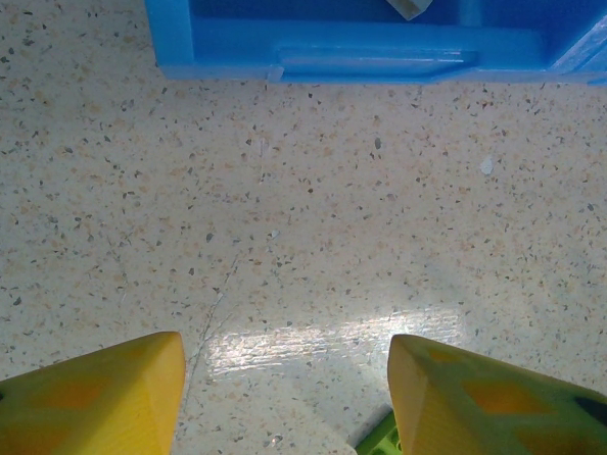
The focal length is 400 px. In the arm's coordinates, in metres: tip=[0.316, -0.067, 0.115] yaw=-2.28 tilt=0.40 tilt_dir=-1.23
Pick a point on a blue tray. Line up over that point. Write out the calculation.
Blue tray: pixel (292, 23)
Where the gripper would land: (242, 252)
Gap right in the picture ≈ 0.013 m
Gap up in the picture ≈ 0.090 m
Picture right, in the arm's axes = (cos(yaw), sin(yaw)) = (cos(-2.28), sin(-2.28)) = (-0.651, -0.759)
Picture up, in the arm's axes = (-sin(yaw), cos(yaw)) = (0.759, -0.651)
Move = gap right × picture right + gap up × picture up = 0.013 × (-0.651, -0.759) + 0.090 × (0.759, -0.651) = (0.060, -0.068) m
Target = tip + move = (0.316, -0.067) + (0.060, -0.068) = (0.376, -0.135) m
Length of the move = √(0.060² + (-0.068)²) = 0.091 m
Lined up to begin with (within 0.02 m)? 0.091 ≥ 0.02, so no
